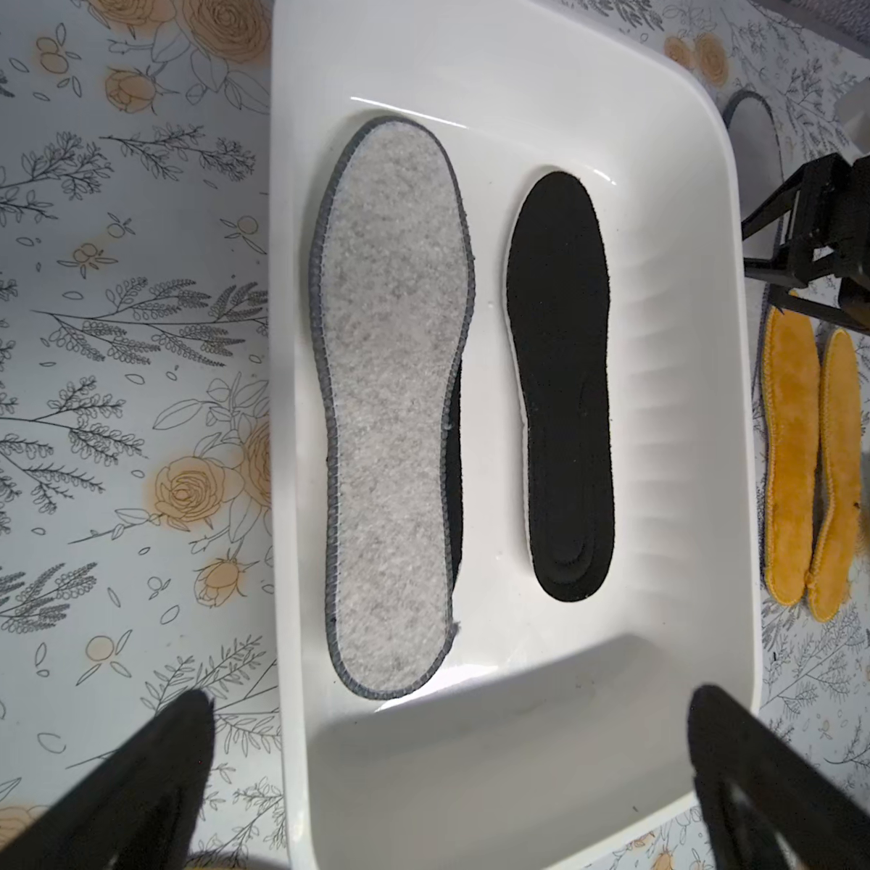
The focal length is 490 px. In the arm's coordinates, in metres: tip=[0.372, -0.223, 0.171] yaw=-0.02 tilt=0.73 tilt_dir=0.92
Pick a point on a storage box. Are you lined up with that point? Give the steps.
Storage box: at (495, 98)
Where the gripper would land, going straight down: (294, 579)
Offset right in the picture: about 0.089 m
Offset up in the picture: about 0.229 m
Picture right, in the arm's axes = (cos(yaw), sin(yaw)) = (cos(-0.02), sin(-0.02)) = (1.000, -0.020)
Picture up, in the arm's axes = (-sin(yaw), cos(yaw)) = (0.020, 1.000)
Move = offset right * picture right + offset up * picture up = 0.089 * (1.000, -0.020) + 0.229 * (0.020, 1.000) = (0.094, 0.227) m
Goal = tip + move = (0.372, -0.223) + (0.094, 0.227) = (0.466, 0.004) m
Length of the move = sqrt(0.094^2 + 0.227^2) = 0.246 m
Lined up (within 0.02 m)? 0.246 >= 0.02, so no
